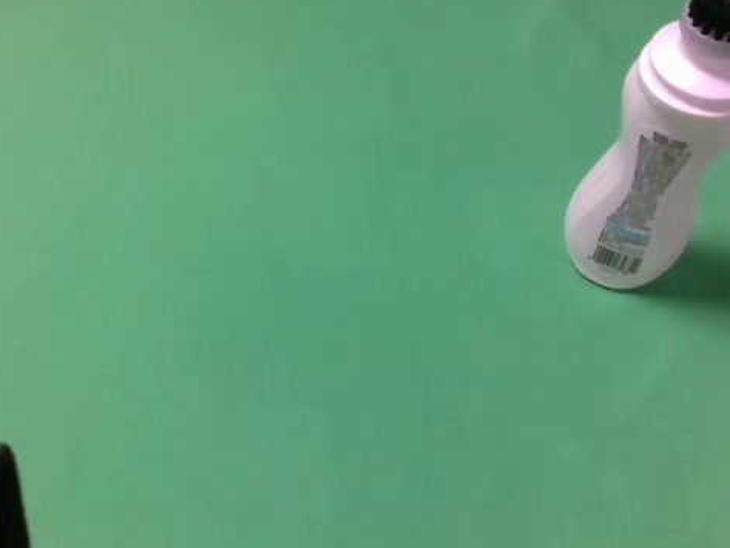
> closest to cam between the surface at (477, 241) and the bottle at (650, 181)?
the bottle at (650, 181)
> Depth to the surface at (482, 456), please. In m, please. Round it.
approximately 0.35 metres
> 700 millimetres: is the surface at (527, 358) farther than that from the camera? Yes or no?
no
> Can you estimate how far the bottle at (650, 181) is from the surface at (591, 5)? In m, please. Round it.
approximately 0.16 metres
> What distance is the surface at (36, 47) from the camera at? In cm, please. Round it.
approximately 43 centimetres
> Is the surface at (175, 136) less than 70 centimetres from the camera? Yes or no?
yes
